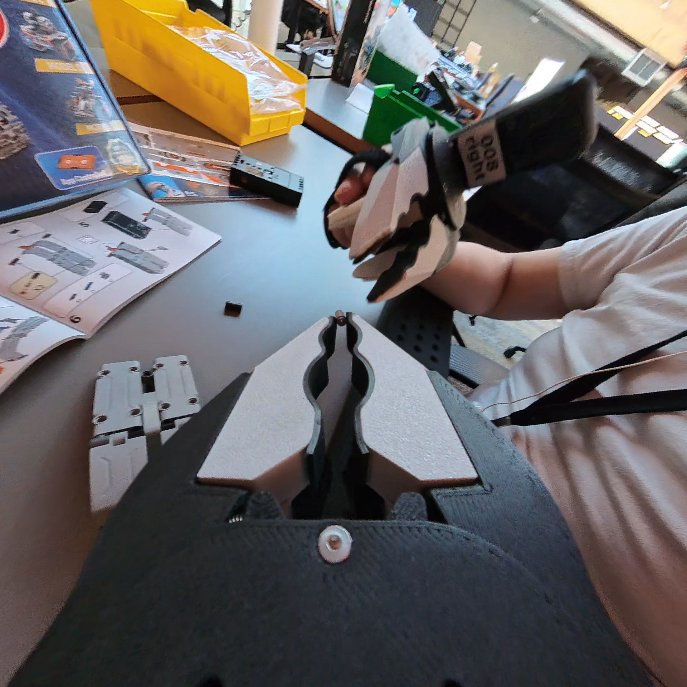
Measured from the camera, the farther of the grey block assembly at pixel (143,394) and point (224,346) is point (224,346).
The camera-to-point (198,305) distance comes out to 0.279 m.
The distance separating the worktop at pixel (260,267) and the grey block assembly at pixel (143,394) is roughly 0.200 m.
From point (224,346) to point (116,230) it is 0.173 m.
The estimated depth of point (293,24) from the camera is 3.228 m.
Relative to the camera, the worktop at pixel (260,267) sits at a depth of 0.345 m.
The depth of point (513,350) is 1.662 m.
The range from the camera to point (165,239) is 0.312 m.
